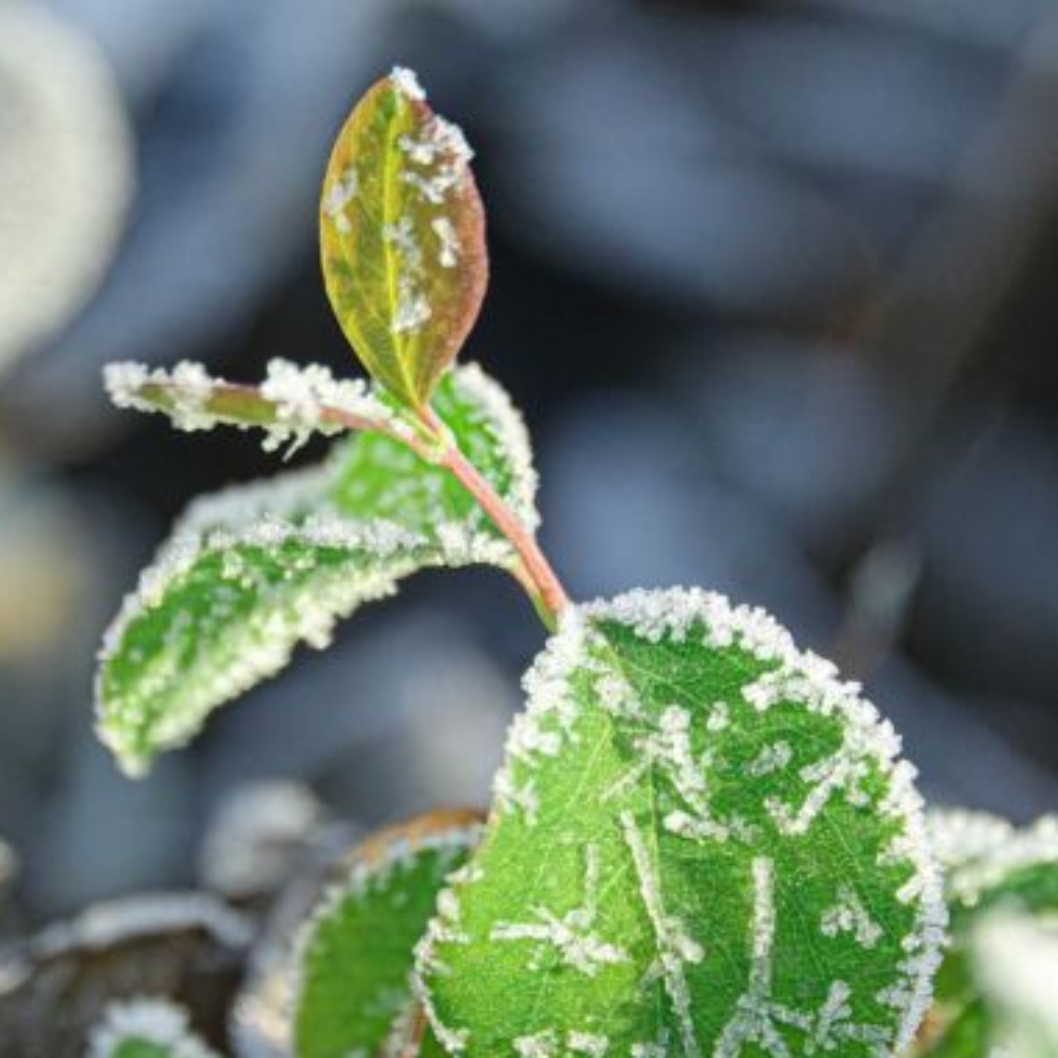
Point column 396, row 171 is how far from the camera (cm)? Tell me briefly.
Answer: Roughly 15.3 cm from the viewpoint.
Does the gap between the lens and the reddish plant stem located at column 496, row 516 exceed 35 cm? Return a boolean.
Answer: false
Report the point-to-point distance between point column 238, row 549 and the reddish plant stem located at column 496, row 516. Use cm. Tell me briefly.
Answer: Looks like 1.2 cm.
